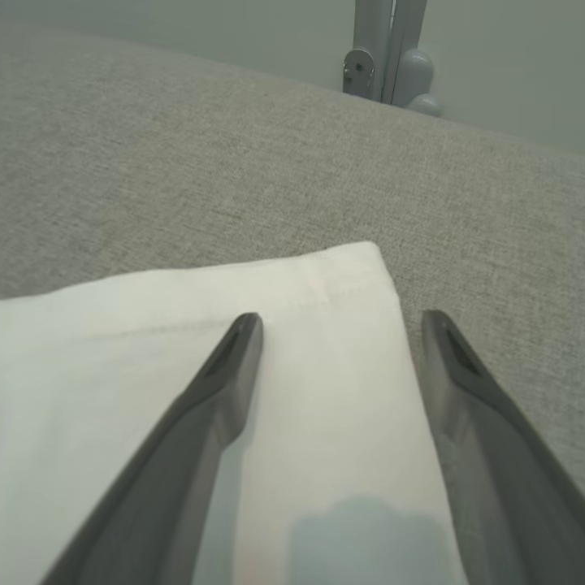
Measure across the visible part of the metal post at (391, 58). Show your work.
Real size ≈ 9.3 cm
Endpoints: (344, 58), (429, 58)
Apparent size = 429 − 344 = 85 px
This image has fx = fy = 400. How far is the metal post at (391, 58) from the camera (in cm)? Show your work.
Distance = focal length × real size ÷ apparent size = 400 × 9.3 ÷ 85 = 43.8 cm
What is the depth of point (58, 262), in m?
0.12
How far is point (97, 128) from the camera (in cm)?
15.5
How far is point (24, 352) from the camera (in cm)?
10.0
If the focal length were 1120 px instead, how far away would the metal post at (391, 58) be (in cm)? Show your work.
Distance = focal length × real size ÷ apparent size = 1120 × 9.3 ÷ 85 = 122.5 cm
